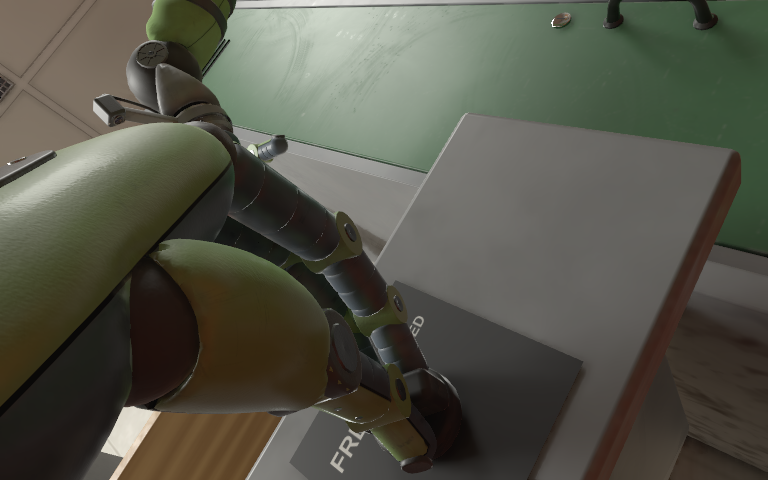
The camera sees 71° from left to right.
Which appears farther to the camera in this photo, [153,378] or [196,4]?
[196,4]

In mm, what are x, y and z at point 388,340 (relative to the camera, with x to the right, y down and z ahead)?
(2, 34, 183)

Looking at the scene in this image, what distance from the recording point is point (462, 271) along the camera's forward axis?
0.745 feet

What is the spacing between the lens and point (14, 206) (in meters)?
0.069

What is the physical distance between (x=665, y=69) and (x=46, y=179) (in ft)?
1.856

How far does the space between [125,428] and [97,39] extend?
1.298 m

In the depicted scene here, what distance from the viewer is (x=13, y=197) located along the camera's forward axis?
7.1cm

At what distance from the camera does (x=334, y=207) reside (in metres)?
0.914

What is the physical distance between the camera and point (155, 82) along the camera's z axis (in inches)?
21.92

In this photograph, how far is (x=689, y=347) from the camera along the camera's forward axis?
0.429m

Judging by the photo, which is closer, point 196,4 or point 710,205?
point 710,205

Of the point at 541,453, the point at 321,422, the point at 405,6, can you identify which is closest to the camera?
the point at 541,453

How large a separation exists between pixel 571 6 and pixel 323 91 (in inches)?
13.92

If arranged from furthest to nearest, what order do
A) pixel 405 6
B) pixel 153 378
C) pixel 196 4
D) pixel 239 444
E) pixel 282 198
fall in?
pixel 239 444, pixel 405 6, pixel 196 4, pixel 282 198, pixel 153 378

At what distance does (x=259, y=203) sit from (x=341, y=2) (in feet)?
2.784

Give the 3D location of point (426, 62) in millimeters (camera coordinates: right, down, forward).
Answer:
(56, -232, 705)

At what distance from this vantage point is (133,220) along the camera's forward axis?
0.080 meters

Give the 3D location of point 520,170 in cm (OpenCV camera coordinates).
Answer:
(6.0, -3.1, 23.7)

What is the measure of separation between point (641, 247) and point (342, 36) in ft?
2.421

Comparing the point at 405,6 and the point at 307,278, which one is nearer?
the point at 307,278

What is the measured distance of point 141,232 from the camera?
8.0 cm

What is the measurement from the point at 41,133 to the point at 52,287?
6.822ft

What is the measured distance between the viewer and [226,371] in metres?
0.085
